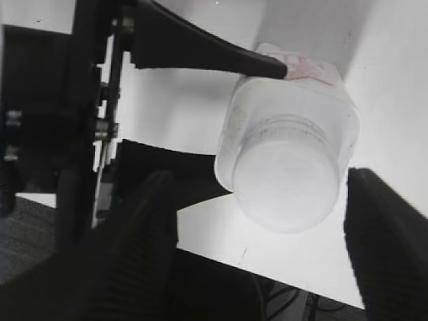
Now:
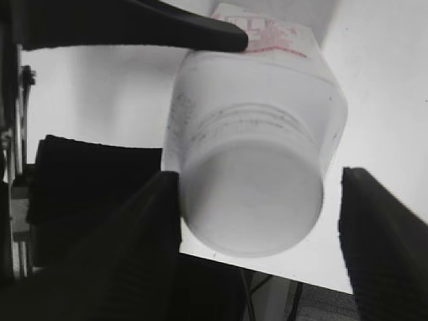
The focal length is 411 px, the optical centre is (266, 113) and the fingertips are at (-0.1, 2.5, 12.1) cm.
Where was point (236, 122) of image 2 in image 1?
[278, 128]
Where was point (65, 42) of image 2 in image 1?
[162, 65]
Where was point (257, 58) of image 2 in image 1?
[295, 83]
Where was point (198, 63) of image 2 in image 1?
[251, 84]
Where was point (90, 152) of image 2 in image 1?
[155, 154]
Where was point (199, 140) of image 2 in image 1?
[251, 138]
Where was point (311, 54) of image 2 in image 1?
[335, 83]
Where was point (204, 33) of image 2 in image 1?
[257, 63]
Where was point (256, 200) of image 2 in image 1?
[289, 185]
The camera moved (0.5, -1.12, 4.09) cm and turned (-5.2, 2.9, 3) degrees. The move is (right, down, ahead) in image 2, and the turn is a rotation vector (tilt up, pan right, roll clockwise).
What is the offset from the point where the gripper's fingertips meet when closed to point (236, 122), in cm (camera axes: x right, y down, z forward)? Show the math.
Match in image 1: (278, 128)
Lens distortion: small
Corrected for the turn = (278, 128) rotated by (5.2, -2.9, -3) degrees = (257, 91)
Parallax in y = 91 - 122 = -31 px
Pixels from centre = 91 - 113 = -22 px
Depth = (focal length * move down - pixels from centre * move ahead) / parallax = (411 * (-1.12) - (-22) * 4.09) / (-31) = (-460.32 - (-89.98)) / (-31) = -370.34 / (-31) = 11.9 cm
Right of the camera = (x - centre x) * depth / focal length = (236 - 266) * 11.9 / 411 = -0.9 cm
Down from the camera = (y - centre y) * depth / focal length = (122 - 113) * 11.9 / 411 = 0.3 cm
Offset = (right, down, depth) - fingertips = (-0.9, 0.3, 11.9) - (-0.1, 2.5, 12.1) = (-0.8, -2.2, -0.2) cm
Between the fingers? no
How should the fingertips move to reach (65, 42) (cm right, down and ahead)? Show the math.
Match in image 1: (162, 65)
Lens distortion: small
Corrected for the turn = (162, 65) rotated by (5.2, -2.9, -3) degrees = (134, 32)
Parallax in x = 134 - 65 = 69 px
Pixels from centre = 134 - 266 = -132 px
Depth = (focal length * move right - pixels from centre * move ahead) / parallax = (411 * 0.5 - (-132) * 4.09) / 69 = (205.5 - (-539.88)) / 69 = 745.38 / 69 = 10.8 cm
Right of the camera = (x - centre x) * depth / focal length = (65 - 266) * 10.8 / 411 = -5.3 cm
Down from the camera = (y - centre y) * depth / focal length = (42 - 113) * 10.8 / 411 = -1.9 cm
Offset = (right, down, depth) - fingertips = (-5.3, -1.9, 10.8) - (-0.1, 2.5, 12.1) = (-5.2, -4.4, -1.3) cm
Between the fingers? no
